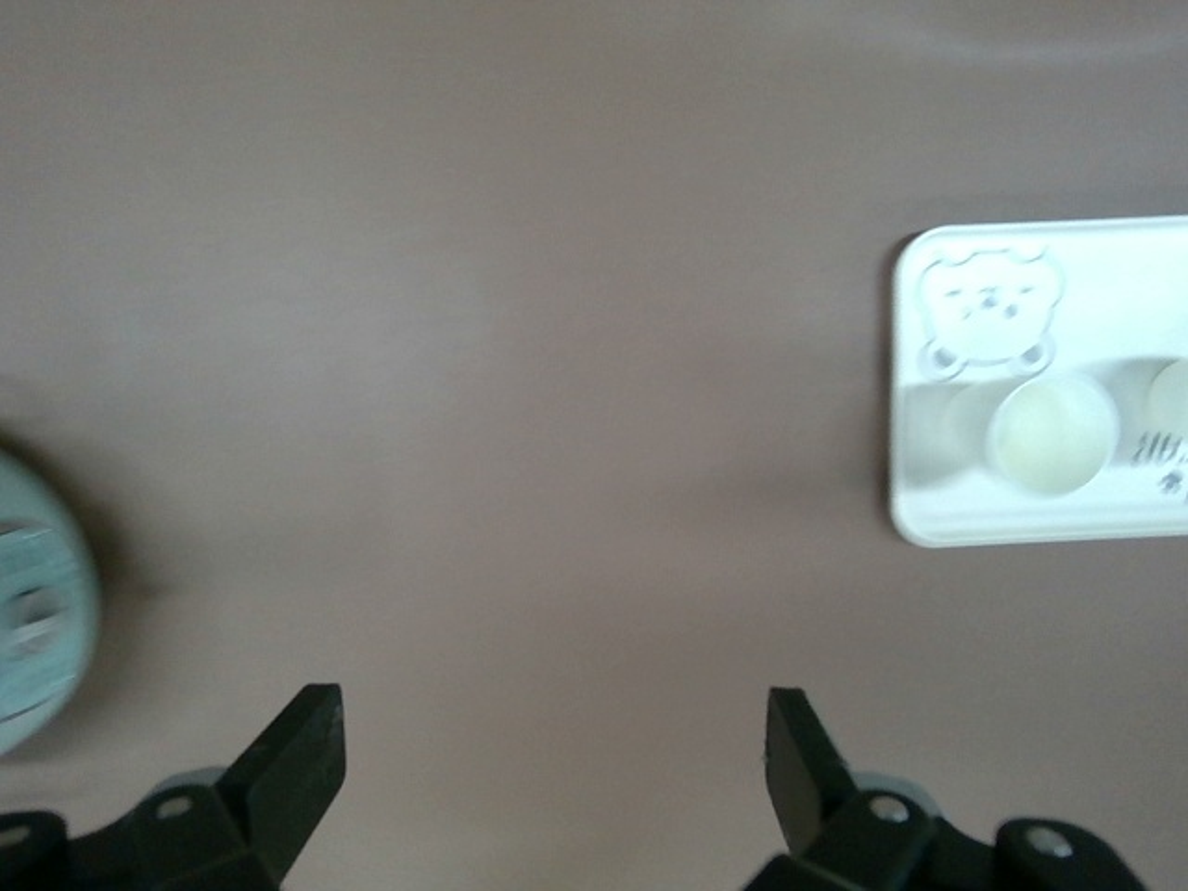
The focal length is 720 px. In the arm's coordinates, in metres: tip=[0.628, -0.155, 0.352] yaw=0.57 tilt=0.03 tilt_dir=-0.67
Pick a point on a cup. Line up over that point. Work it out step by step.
Cup: pixel (1049, 439)
Going straight down, the gripper lands at: (581, 483)
Error right in the picture ≈ 0.315 m
Error up in the picture ≈ 0.028 m
Picture right, in the arm's axes = (cos(yaw), sin(yaw)) = (cos(0.57), sin(0.57)) = (0.842, 0.540)
Picture up, in the arm's axes = (-sin(yaw), cos(yaw)) = (-0.540, 0.842)
Move = error right × picture right + error up × picture up = 0.315 × (0.842, 0.540) + 0.028 × (-0.540, 0.842) = (0.250, 0.194) m
Target = tip + move = (0.628, -0.155) + (0.250, 0.194) = (0.878, 0.039) m
Length of the move = √(0.250² + 0.194²) = 0.316 m
Lined up before moving (within 0.02 m)? 0.316 ≥ 0.02, so no
